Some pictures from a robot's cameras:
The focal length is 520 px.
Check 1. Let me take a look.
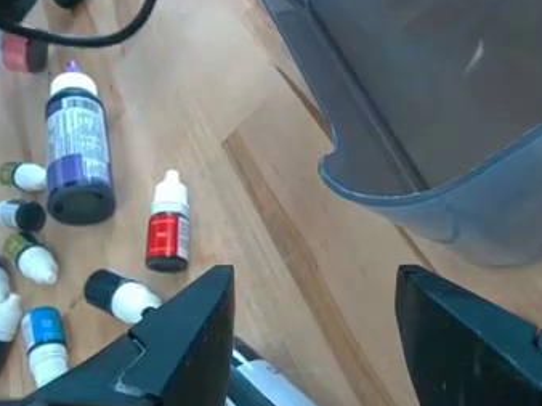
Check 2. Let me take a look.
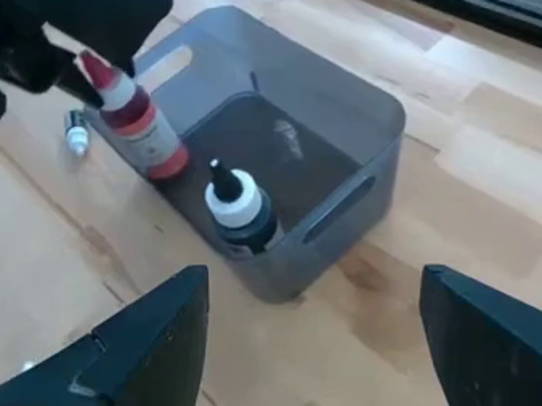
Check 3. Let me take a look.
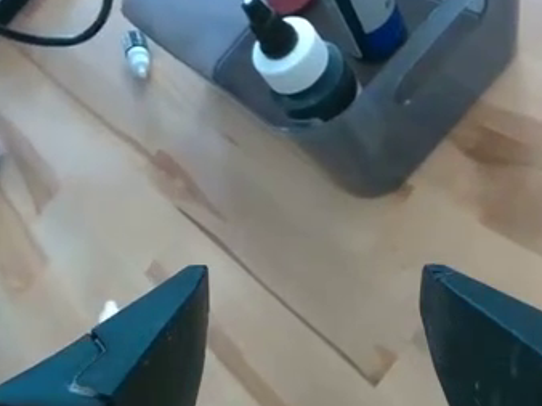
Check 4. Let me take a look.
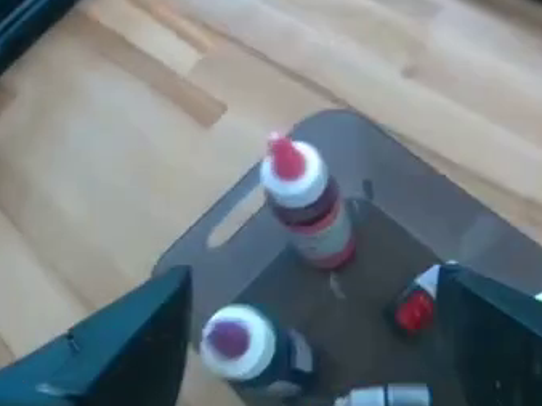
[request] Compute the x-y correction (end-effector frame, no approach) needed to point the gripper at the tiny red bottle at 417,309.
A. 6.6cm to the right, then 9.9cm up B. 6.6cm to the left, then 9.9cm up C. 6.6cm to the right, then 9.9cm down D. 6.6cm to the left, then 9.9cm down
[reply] C
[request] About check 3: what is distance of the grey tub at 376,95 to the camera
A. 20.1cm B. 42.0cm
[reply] A
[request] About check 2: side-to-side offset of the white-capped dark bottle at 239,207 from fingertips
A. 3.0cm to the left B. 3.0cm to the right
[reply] A
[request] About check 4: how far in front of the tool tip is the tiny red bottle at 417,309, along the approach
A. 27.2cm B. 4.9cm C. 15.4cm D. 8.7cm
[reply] C
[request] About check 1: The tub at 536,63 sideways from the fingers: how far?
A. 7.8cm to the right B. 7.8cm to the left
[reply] A
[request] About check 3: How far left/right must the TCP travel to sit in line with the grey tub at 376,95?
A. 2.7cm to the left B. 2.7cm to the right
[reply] B
